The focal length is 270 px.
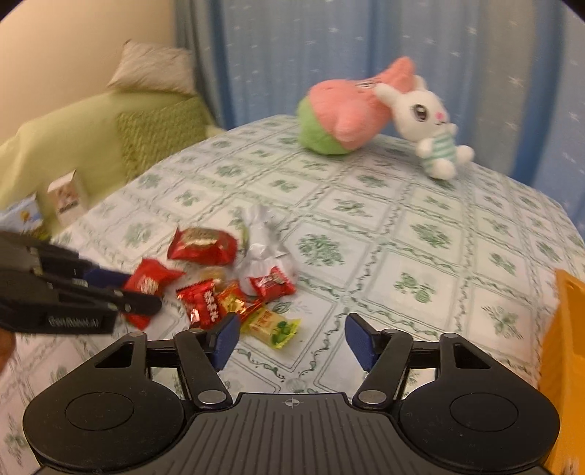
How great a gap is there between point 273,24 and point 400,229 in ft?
3.15

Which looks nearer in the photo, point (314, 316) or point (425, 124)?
point (314, 316)

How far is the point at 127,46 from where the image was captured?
0.94 meters

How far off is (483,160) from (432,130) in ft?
0.87

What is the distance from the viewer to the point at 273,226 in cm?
27.5

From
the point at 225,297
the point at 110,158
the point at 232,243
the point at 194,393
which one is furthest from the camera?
the point at 110,158

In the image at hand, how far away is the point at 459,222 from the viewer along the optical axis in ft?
1.01

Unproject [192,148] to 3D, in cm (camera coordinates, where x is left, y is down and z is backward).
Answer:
(19.2, -20.6, -48.9)

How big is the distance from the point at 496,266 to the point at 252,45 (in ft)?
3.86

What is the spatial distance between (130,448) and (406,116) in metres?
0.46

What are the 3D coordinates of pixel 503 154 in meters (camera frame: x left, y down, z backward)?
(-0.476, -0.221, -0.448)

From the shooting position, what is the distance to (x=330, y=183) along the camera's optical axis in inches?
14.82

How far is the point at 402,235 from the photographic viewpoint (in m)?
0.29

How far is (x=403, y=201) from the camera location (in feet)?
1.12

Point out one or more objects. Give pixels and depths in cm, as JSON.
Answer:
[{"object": "yellow-green wrapped sweet", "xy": [272, 327], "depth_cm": 19.6}]

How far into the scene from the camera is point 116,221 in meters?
0.32

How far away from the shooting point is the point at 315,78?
77.6 cm

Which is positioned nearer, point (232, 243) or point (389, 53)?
point (232, 243)
